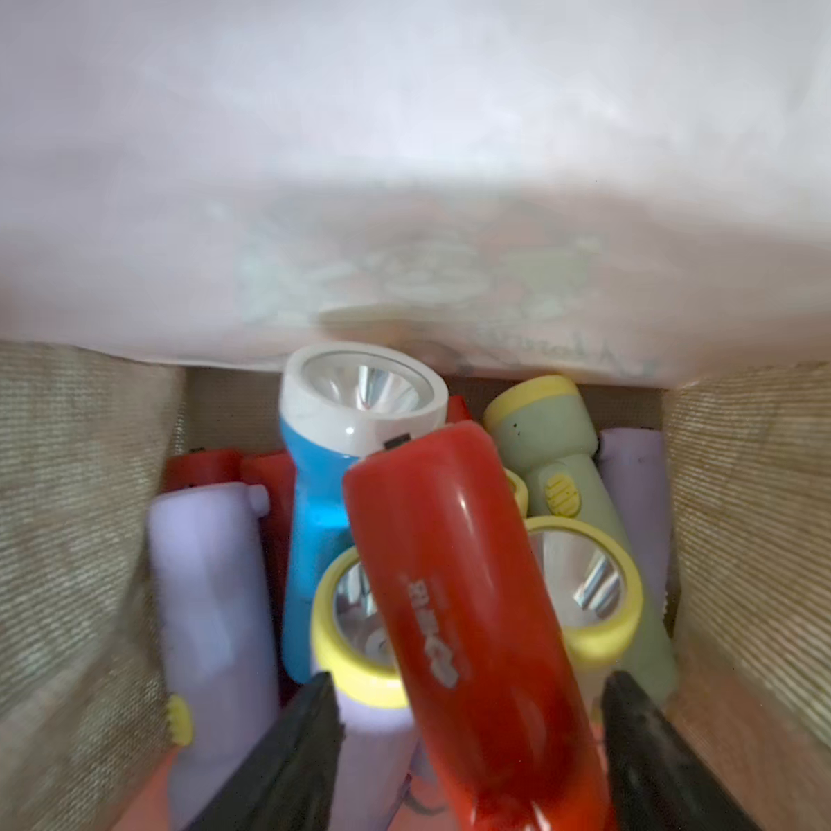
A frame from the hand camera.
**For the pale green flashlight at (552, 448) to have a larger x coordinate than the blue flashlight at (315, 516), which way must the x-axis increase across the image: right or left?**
right

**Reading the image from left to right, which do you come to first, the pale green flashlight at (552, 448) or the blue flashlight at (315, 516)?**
the blue flashlight

